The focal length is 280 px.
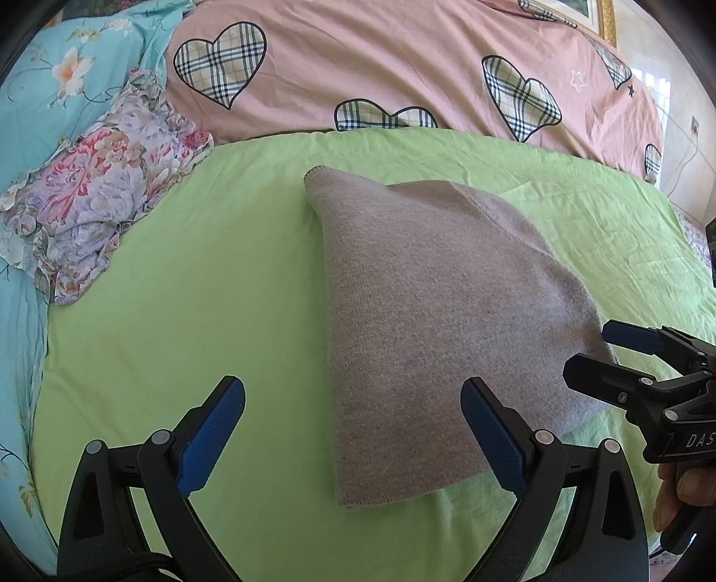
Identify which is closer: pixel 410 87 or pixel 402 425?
pixel 402 425

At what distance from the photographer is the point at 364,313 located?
15.9 cm

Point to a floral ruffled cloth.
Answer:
(94,201)

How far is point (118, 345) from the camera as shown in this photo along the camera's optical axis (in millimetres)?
198

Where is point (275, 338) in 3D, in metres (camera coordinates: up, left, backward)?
(-0.031, 0.061, -0.212)

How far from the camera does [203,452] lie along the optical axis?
6.7 centimetres

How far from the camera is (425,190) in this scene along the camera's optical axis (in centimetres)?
28.6

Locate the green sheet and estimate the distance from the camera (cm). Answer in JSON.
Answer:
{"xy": [201, 291], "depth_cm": 24.5}

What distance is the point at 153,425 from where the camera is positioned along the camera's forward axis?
6.08 inches

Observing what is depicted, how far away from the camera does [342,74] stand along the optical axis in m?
0.369

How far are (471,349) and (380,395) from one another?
0.202 feet

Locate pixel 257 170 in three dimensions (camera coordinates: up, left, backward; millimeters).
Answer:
(198, 148, -376)

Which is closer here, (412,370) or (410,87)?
(412,370)

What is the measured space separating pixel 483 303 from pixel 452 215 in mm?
112

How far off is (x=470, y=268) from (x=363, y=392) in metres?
0.114

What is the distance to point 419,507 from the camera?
0.128 metres

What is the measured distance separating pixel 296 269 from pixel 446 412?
0.185 m

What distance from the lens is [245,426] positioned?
0.165 metres

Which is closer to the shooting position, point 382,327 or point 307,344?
point 382,327

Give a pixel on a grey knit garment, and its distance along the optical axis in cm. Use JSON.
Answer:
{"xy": [438, 323], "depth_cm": 15.9}
